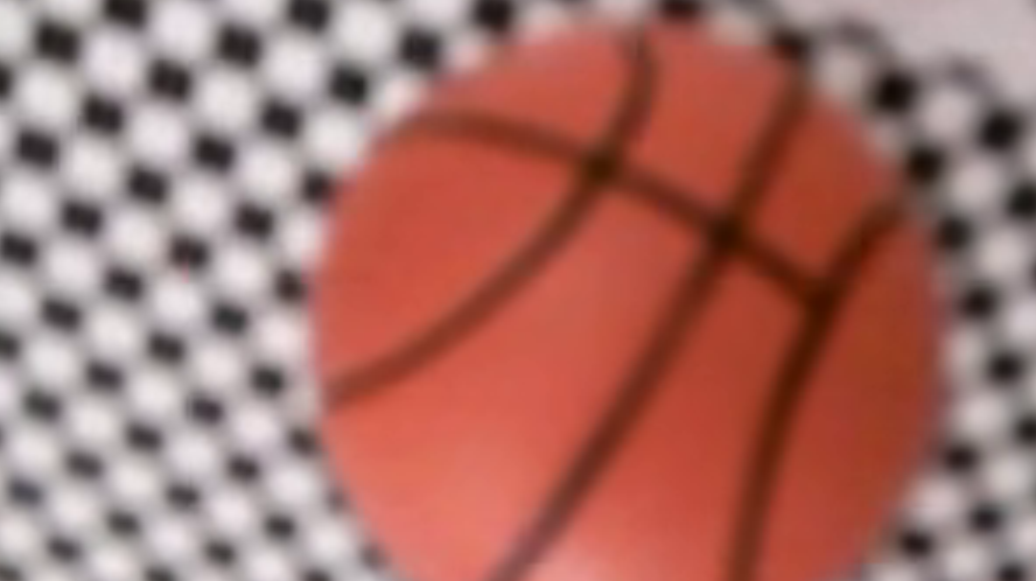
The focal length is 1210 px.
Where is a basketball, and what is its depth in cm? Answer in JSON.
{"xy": [624, 313], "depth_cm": 8.9}
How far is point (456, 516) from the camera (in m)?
0.095
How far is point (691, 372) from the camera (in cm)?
8.9
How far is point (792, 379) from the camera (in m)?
0.091
